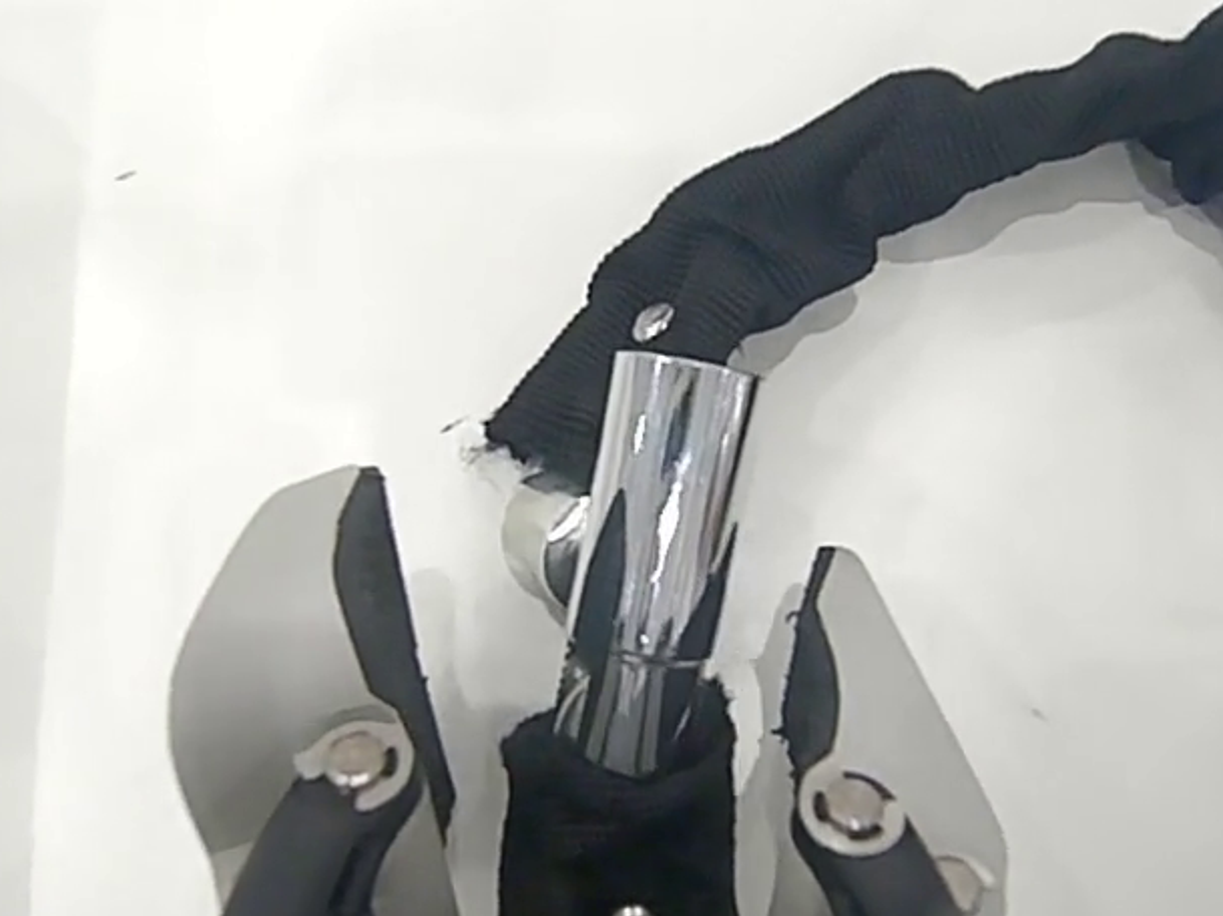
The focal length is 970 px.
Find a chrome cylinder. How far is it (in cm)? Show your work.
Position in the image: (653, 559)
Endpoints: (614, 770), (691, 359)
Apparent span = √((691 − 614)² + (770 − 359)²) = 418 px
True span ≈ 4.8 cm
Distance = focal length × true span / apparent span = 970 × 4.8 / 418 = 11.1 cm
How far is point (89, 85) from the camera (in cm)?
16.8
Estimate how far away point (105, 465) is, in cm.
14.8
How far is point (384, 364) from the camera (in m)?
0.150
